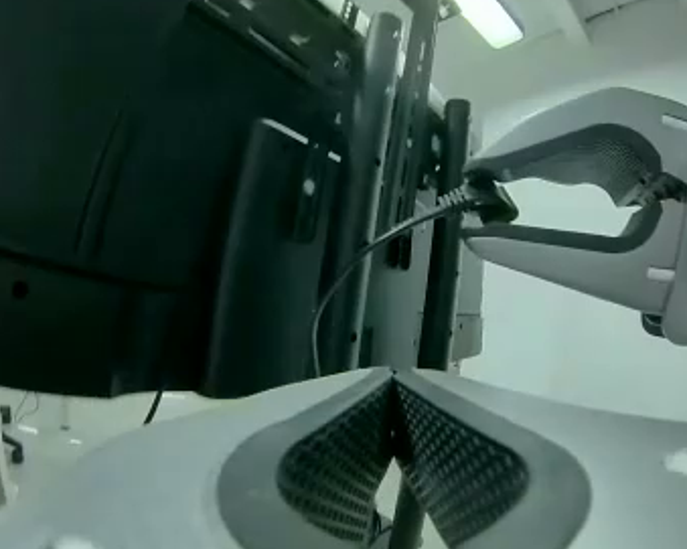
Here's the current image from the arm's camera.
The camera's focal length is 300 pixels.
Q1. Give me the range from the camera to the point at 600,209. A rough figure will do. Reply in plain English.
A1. The point at 600,209 sits 43 inches from the camera.

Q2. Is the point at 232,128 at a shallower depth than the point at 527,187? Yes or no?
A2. Yes

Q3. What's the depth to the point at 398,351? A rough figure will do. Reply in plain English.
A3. The distance between the lens and the point at 398,351 is 20 inches.

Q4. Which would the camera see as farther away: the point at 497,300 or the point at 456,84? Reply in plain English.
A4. When the point at 497,300 and the point at 456,84 are compared by camera distance, the farther is the point at 456,84.

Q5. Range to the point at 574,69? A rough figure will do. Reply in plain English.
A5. The distance from the camera to the point at 574,69 is 46 inches.

